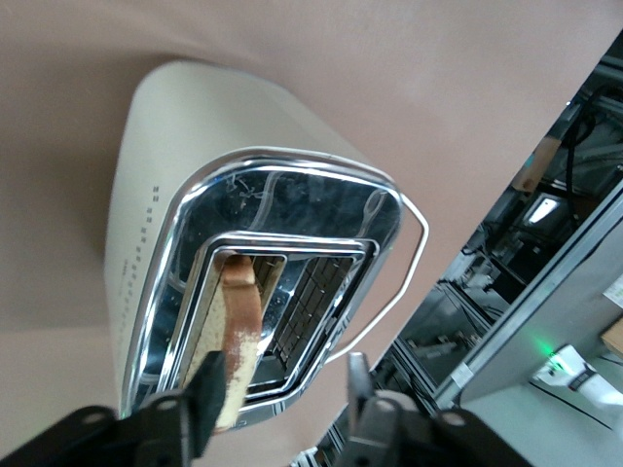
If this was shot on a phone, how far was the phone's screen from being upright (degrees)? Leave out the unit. 43
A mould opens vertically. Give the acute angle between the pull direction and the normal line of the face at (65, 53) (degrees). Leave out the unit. 0
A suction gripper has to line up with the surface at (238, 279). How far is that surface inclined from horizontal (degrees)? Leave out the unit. 53
